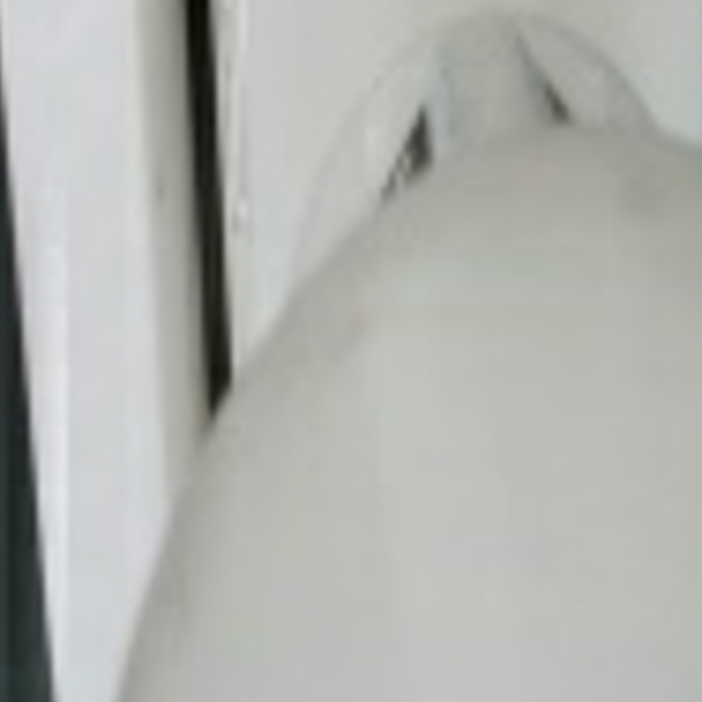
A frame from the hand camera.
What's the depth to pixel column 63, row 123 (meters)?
It's about 0.179 m away.

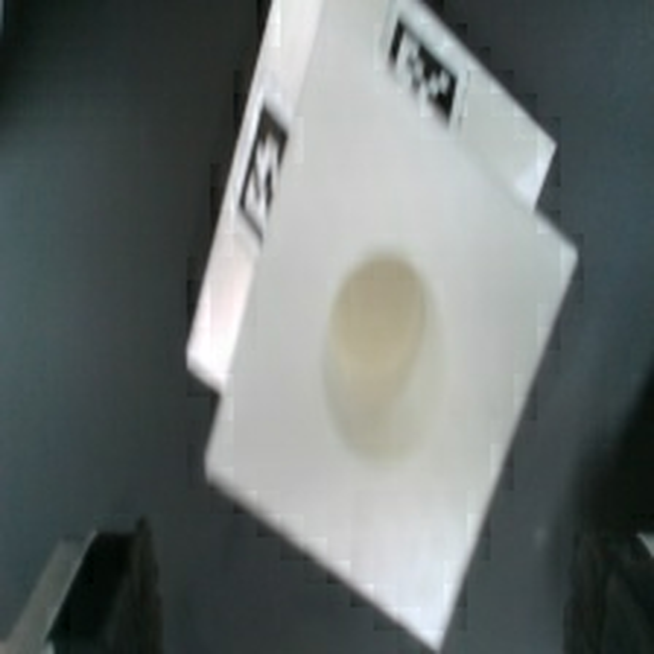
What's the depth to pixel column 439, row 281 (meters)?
It's about 0.091 m away.

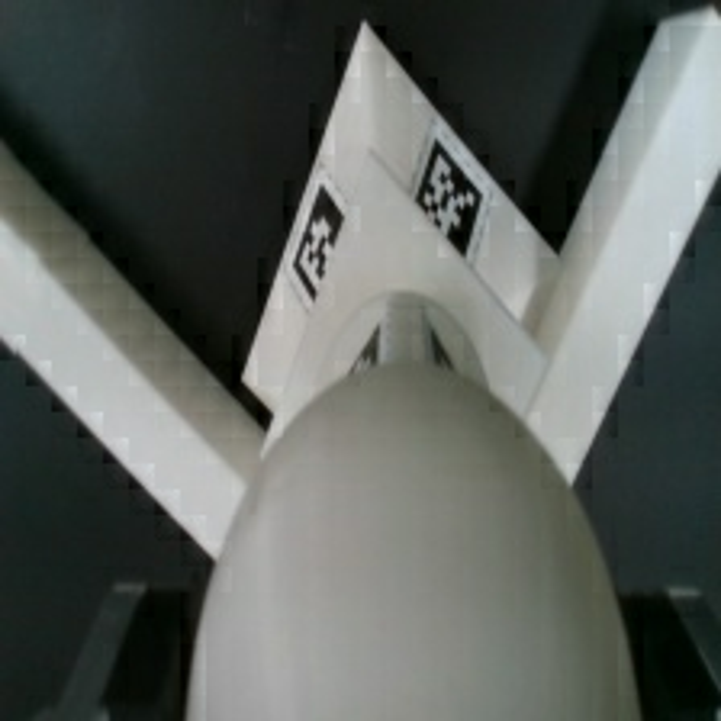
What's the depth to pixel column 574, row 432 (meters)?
It's about 0.168 m away.

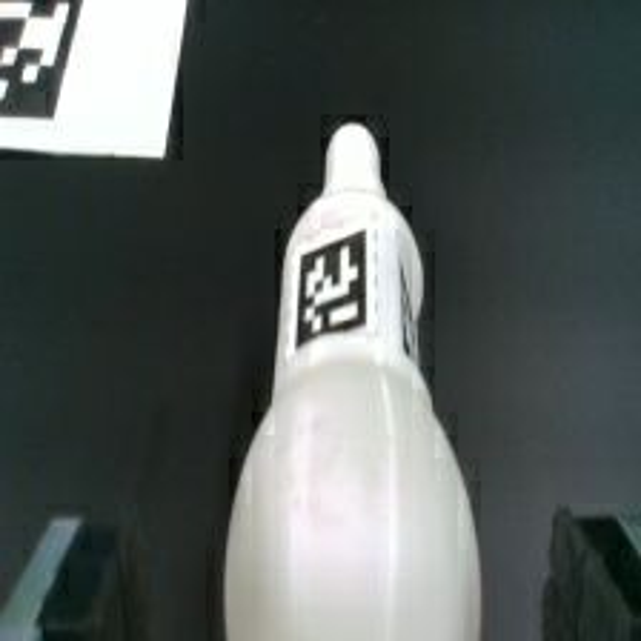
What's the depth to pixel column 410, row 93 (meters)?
It's about 0.205 m away.

